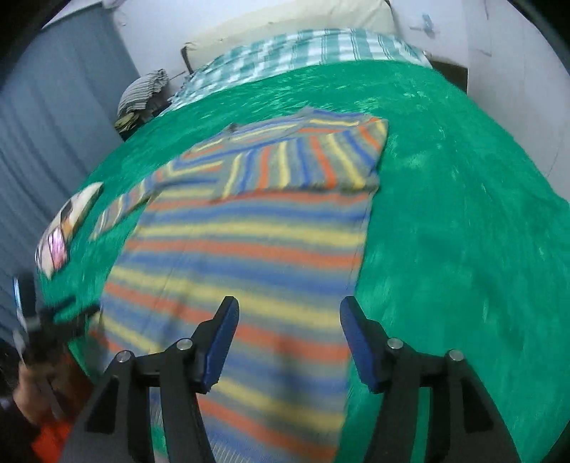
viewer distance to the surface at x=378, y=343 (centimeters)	6.8
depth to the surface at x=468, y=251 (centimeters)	15.0
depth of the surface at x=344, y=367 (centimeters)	13.6
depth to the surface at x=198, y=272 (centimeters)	21.9
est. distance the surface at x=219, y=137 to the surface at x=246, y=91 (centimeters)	44.5
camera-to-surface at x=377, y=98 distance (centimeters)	36.3
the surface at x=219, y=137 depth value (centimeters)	41.5
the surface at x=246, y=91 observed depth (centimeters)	68.4
